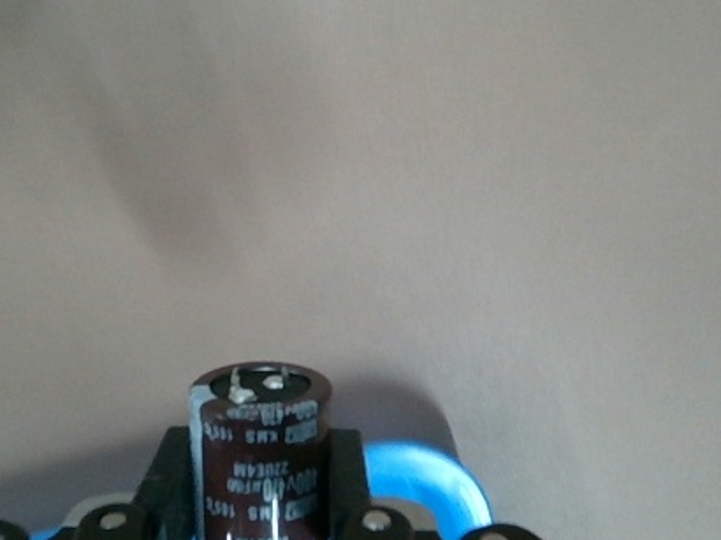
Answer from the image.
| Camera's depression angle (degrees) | 73 |
